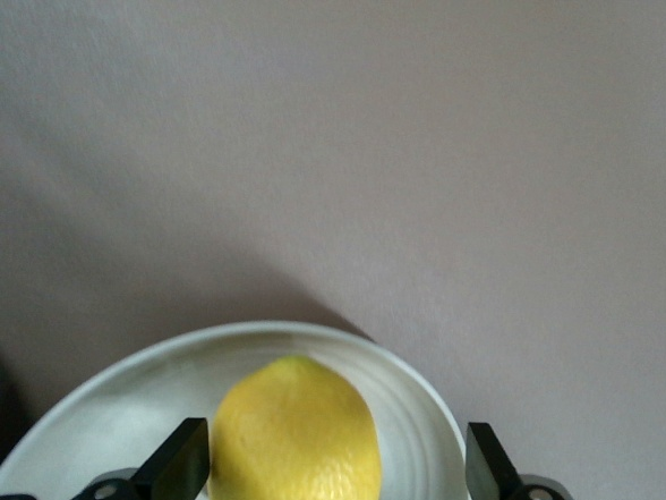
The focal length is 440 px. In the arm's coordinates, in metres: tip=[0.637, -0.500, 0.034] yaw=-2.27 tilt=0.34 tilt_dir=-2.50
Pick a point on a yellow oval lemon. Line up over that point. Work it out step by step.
Yellow oval lemon: pixel (296, 455)
Spot straight below the gripper: (338, 443)
Gap right in the image: about -0.020 m
Gap up in the image: about 0.012 m, after correcting for the viewing angle (in raw pixels, the point is below the landing spot)
Image right, in the arm's axes = (cos(yaw), sin(yaw)) = (cos(-2.27), sin(-2.27)) = (-0.644, -0.765)
Image up, in the arm's axes = (-sin(yaw), cos(yaw)) = (0.765, -0.644)
Move = gap right * image right + gap up * image up = -0.020 * (-0.644, -0.765) + 0.012 * (0.765, -0.644) = (0.022, 0.008) m
New position = tip + move = (0.637, -0.500) + (0.022, 0.008) = (0.659, -0.492) m
Distance to move = sqrt(0.022^2 + 0.008^2) = 0.023 m
Already lined up (within 0.02 m)? 0.023 >= 0.02, so no
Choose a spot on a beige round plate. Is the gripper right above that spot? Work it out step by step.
Beige round plate: pixel (425, 455)
Spot straight below the gripper: (338, 443)
Gap right in the image: about 0.047 m
Gap up in the image: about -0.027 m
Image right, in the arm's axes = (cos(yaw), sin(yaw)) = (cos(-2.27), sin(-2.27)) = (-0.644, -0.765)
Image up, in the arm's axes = (-sin(yaw), cos(yaw)) = (0.765, -0.644)
Move = gap right * image right + gap up * image up = 0.047 * (-0.644, -0.765) + (-0.027) * (0.765, -0.644) = (-0.051, -0.019) m
New position = tip + move = (0.637, -0.500) + (-0.051, -0.019) = (0.586, -0.519) m
Distance to move = sqrt((-0.051)^2 + (-0.019)^2) = 0.054 m
Lined up (within 0.02 m)? 0.054 >= 0.02, so no
